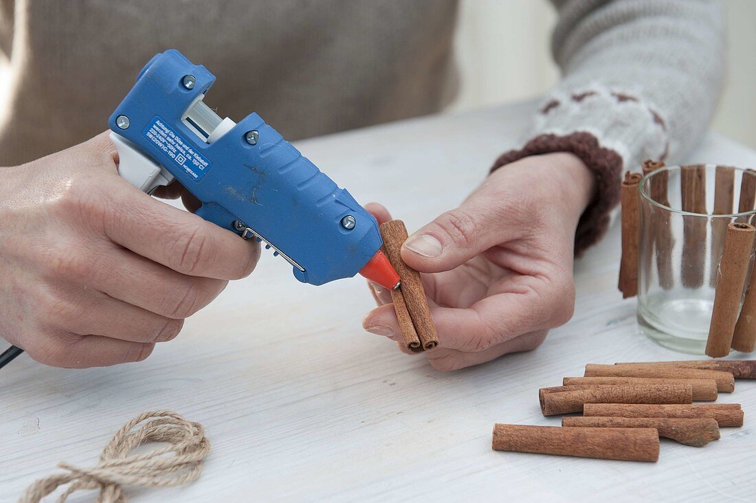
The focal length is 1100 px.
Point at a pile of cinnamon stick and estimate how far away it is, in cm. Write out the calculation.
Position in the image: (631, 410)
Edges: (493, 437), (754, 378)
Size in the image = √((754 - 493)² + (437 - 378)²) = 268 px
Real size ≈ 11.8 cm
Distance from the camera = focal length · real size / size in the image = 1100 · 11.8 / 268 = 48.4 cm
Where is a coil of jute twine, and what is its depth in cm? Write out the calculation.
Position in the image: (135, 465)
Edges: (19, 500), (203, 436)
Size in the image = √((203 - 19)² + (500 - 436)²) = 195 px
Real size ≈ 8.3 cm
Distance from the camera = focal length · real size / size in the image = 1100 · 8.3 / 195 = 46.8 cm
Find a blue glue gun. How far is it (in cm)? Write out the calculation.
Position in the image: (242, 176)
Edges: (128, 95), (396, 285)
Size in the image = √((396 - 128)² + (285 - 95)²) = 329 px
Real size ≈ 14.6 cm
Distance from the camera = focal length · real size / size in the image = 1100 · 14.6 / 329 = 48.8 cm
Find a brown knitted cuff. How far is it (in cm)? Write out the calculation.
Position in the image: (595, 163)
Edges: (548, 135), (609, 224)
Size in the image = √((609 - 548)² + (224 - 135)²) = 108 px
Real size ≈ 6.1 cm
Distance from the camera = focal length · real size / size in the image = 1100 · 6.1 / 108 = 62.1 cm
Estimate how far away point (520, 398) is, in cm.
50.8
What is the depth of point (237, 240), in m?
0.50
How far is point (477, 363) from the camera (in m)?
0.53
